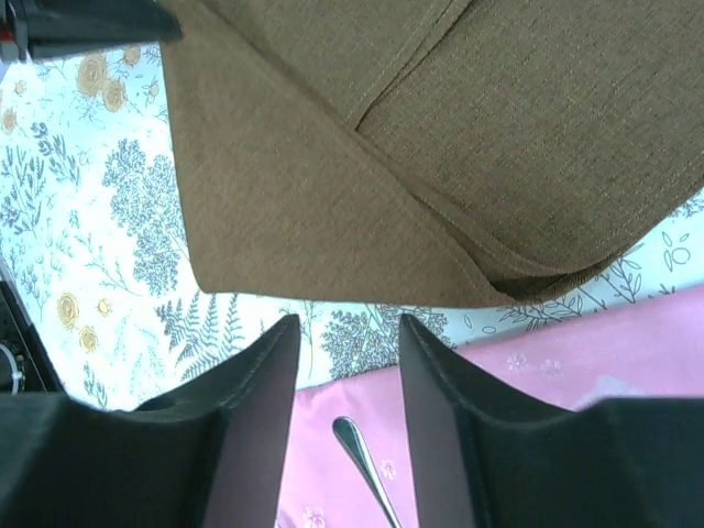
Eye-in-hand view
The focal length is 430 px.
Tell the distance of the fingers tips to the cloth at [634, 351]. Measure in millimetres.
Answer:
Roughly 145 mm.
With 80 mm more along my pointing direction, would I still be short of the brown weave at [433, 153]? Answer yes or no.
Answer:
yes
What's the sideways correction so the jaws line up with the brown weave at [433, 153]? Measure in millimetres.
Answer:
48 mm right, more or less.
